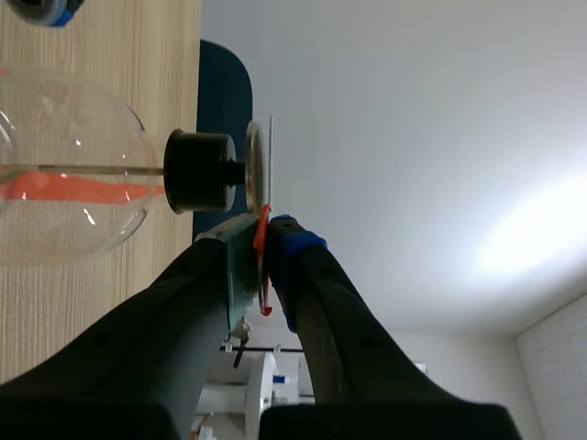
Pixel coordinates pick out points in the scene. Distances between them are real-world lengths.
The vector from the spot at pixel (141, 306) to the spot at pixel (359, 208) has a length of 1.53 meters.
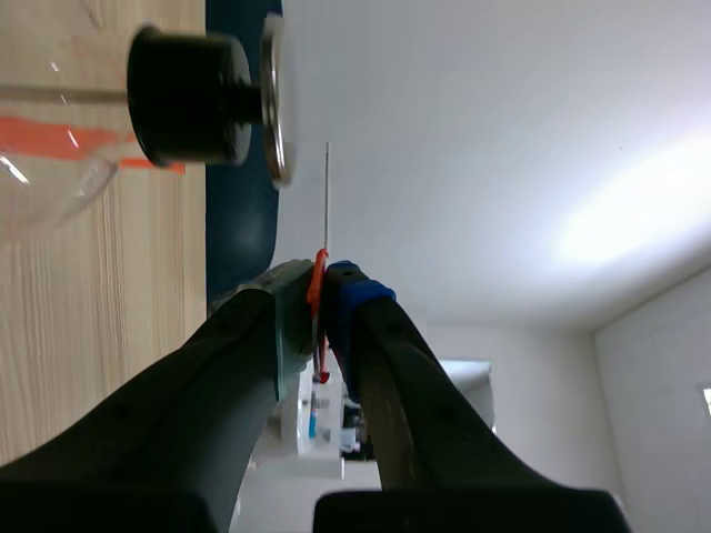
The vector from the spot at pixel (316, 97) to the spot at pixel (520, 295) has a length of 1.62 meters.
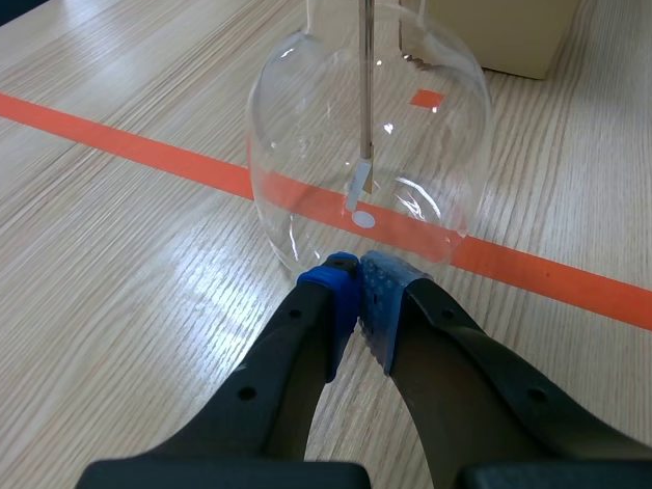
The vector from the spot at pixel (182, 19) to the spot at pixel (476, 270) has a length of 0.34 meters.
